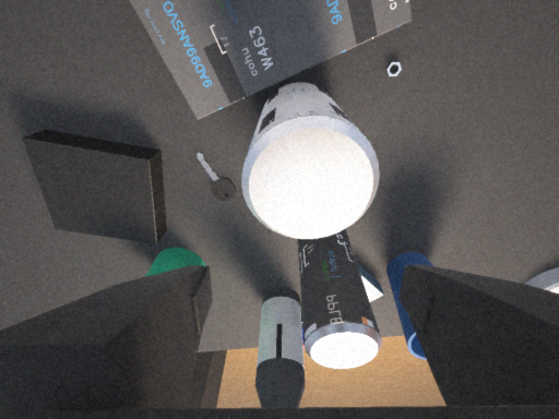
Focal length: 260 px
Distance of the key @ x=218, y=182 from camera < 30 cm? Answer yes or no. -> Yes
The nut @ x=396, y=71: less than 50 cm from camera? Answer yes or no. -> Yes
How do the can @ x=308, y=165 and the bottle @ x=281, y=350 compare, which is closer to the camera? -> The can
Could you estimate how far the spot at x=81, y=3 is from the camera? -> 18.2 cm
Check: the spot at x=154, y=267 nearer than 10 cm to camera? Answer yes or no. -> No
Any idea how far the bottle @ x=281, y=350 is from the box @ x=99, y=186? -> 23.8 cm
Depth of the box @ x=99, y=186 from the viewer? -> 23.1 cm
